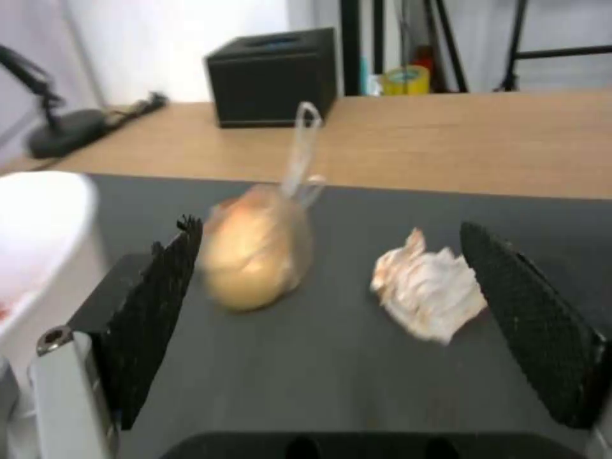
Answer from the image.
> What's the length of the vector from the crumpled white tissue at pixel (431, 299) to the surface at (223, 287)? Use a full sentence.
The real-world distance between the crumpled white tissue at pixel (431, 299) and the surface at (223, 287) is approximately 6.0 inches.
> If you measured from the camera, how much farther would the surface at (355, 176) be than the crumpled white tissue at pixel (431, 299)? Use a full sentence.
The front-to-back separation from the crumpled white tissue at pixel (431, 299) back to the surface at (355, 176) is 5.9 inches.
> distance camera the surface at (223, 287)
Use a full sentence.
The surface at (223, 287) is at a depth of 9.4 inches.
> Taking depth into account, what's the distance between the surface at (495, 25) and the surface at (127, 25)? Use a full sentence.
The surface at (495, 25) and the surface at (127, 25) are 99.0 inches apart.
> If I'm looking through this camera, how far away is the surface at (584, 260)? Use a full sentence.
The surface at (584, 260) is at a depth of 9.5 inches.
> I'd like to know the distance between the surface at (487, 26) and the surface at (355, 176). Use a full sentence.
Going straight from the surface at (487, 26) to the surface at (355, 176) covers 100.3 inches.
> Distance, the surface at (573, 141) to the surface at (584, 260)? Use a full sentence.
The surface at (573, 141) and the surface at (584, 260) sit about 7.0 inches from each other.
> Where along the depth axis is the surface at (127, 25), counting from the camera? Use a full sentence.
The surface at (127, 25) has a depth from the camera of 26.7 inches.
